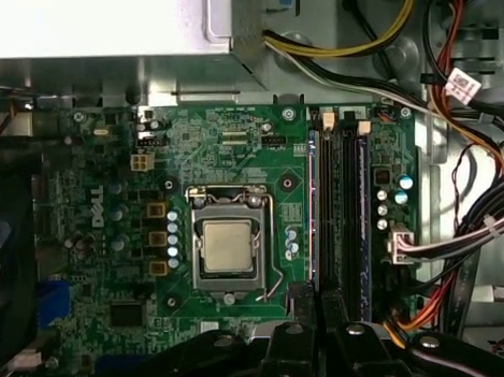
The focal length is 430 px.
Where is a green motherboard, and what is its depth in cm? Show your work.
Position in the image: (188, 213)
Endpoints: (63, 243), (384, 233)
Size in pixels = √((384 - 63)² + (243 - 233)²) = 321 px
Physical size ≈ 19.9 cm
Distance from the camera = focal length · physical size / size in pixels = 430 · 19.9 / 321 = 26.7 cm
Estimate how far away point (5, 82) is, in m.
0.195
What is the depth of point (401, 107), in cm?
26.3
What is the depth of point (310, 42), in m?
0.274
